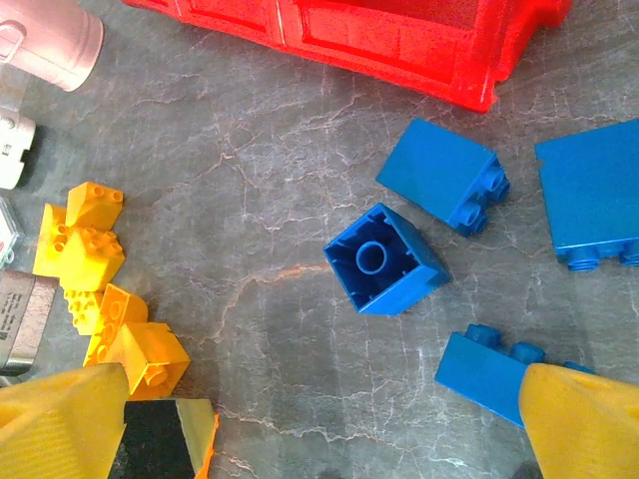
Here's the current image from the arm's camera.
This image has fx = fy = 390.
1. Of the two, pixel (391, 306) and pixel (11, 190), which one is farther back?
Pixel (11, 190).
2. Depth of the upturned blue brick near (384, 259) from the viewer? Round it.
15 cm.
3. What's the distance from my viewpoint to the red containers near (399, 41)? Round it.
17 cm.
4. I need to know: is pixel (229, 375) over 50 cm from the camera?
No.
